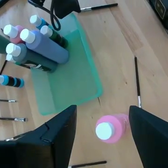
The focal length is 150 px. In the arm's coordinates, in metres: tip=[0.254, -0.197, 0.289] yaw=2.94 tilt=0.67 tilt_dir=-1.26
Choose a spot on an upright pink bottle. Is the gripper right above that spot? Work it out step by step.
Upright pink bottle: at (108, 129)
Going straight down, the gripper lands at: (136, 117)
Gap right in the image ≈ -0.031 m
Gap up in the image ≈ -0.021 m
Image right, in the arm's axes = (cos(yaw), sin(yaw)) = (cos(2.94), sin(2.94)) = (-0.980, 0.200)
Image up, in the arm's axes = (-sin(yaw), cos(yaw)) = (-0.200, -0.980)
Move = gap right · image right + gap up · image up = -0.031 · (-0.980, 0.200) + (-0.021) · (-0.200, -0.980) = (0.035, 0.014) m
New position = tip + move = (0.254, -0.197) + (0.035, 0.014) = (0.289, -0.183) m
Length of the move = √(0.035² + 0.014²) = 0.038 m
Lined up (within 0.02 m)? 0.038 ≥ 0.02, so no
